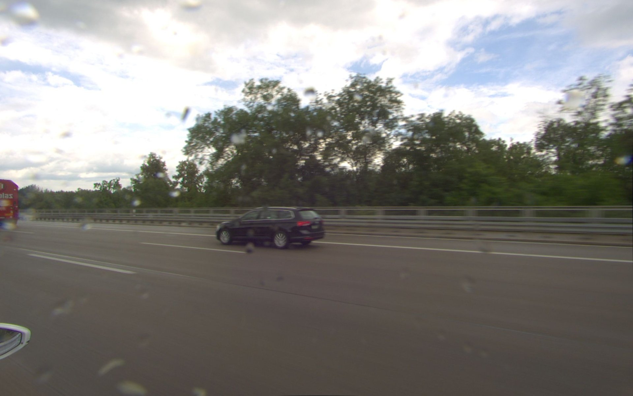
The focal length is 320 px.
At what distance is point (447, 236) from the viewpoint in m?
15.3

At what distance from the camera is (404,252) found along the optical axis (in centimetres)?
1030

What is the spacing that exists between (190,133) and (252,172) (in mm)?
17308

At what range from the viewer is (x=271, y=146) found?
967 inches

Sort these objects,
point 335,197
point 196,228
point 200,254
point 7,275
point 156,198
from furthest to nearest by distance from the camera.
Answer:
point 156,198 > point 335,197 > point 196,228 > point 200,254 > point 7,275

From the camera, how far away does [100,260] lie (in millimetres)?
9030

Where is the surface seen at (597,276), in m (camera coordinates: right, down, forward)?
(5.91, 1.45, 6.82)

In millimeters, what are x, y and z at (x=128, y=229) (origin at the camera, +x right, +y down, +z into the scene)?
(-12321, 1579, 21106)

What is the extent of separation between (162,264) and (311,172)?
19034mm

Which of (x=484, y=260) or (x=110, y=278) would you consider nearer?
(x=110, y=278)

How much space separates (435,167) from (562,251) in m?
25.4

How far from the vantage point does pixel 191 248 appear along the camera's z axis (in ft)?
36.8

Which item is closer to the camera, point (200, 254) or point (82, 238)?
point (200, 254)

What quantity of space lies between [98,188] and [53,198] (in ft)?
29.2

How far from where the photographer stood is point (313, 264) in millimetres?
8277

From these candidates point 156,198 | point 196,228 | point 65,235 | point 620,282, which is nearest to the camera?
point 620,282

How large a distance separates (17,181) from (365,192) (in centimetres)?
3148

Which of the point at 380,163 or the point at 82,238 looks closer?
the point at 82,238

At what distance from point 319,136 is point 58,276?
21.2 metres

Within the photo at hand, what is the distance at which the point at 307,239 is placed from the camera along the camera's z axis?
11010 mm

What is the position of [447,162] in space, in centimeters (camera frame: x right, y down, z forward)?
(1248, -386, 3098)

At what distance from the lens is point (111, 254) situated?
9.98m

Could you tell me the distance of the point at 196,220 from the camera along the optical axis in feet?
91.1
